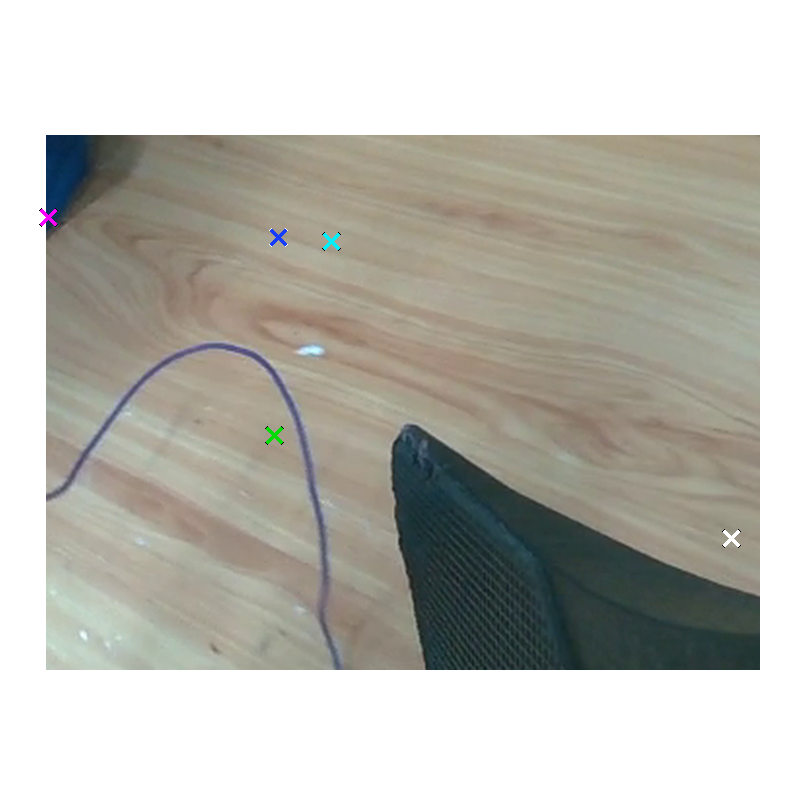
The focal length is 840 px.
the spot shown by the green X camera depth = 33.5 centimetres
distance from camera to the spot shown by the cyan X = 37.6 centimetres
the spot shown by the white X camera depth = 30.8 centimetres
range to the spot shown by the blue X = 38.0 centimetres
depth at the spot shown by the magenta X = 38.7 centimetres
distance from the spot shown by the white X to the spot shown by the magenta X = 32.0 centimetres
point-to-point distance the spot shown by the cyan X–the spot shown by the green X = 9.7 centimetres
